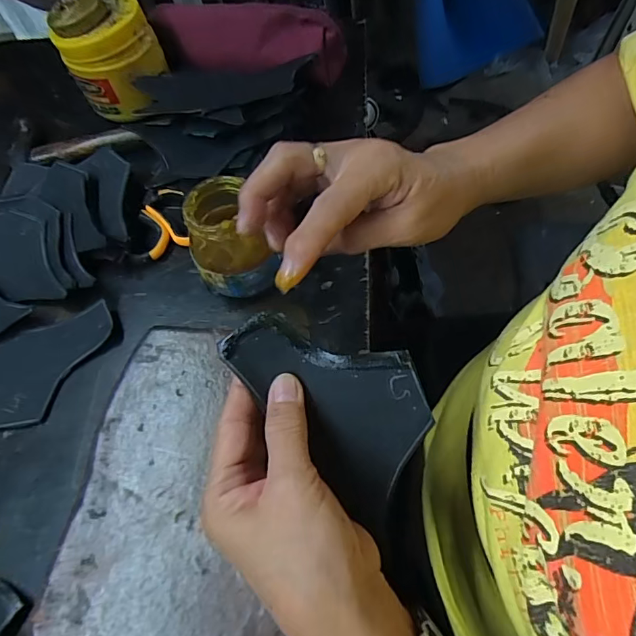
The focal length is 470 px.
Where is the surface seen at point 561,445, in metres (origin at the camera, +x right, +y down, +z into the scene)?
(0.108, 0.056, 0.204)

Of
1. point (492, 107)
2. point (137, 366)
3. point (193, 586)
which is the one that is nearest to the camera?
point (193, 586)

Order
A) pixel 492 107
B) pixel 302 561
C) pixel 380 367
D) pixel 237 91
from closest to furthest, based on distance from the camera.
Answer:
pixel 302 561, pixel 380 367, pixel 237 91, pixel 492 107

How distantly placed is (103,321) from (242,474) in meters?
0.22

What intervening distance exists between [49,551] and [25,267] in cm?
23.2

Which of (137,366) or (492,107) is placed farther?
(492,107)

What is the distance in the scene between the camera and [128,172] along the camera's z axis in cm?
43.1

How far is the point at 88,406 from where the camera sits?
14.54 inches

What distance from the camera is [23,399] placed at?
1.239 feet

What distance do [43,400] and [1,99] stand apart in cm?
41.8

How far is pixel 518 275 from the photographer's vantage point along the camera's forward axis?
65.1cm

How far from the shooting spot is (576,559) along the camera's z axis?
183 millimetres

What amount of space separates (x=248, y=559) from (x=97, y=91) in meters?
0.48

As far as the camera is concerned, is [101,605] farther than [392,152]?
Yes

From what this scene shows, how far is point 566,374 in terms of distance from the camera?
211mm

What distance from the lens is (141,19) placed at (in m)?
0.47

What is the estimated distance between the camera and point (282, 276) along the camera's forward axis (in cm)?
24.4

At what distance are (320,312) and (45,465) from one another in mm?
225

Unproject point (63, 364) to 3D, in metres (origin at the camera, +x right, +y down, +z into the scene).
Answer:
(-0.199, 0.035, 0.385)

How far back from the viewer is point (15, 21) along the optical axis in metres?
0.73

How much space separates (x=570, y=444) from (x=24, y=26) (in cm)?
93.0

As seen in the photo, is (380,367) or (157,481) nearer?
(380,367)

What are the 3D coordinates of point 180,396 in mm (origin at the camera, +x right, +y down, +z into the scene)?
(-95, 54, 340)
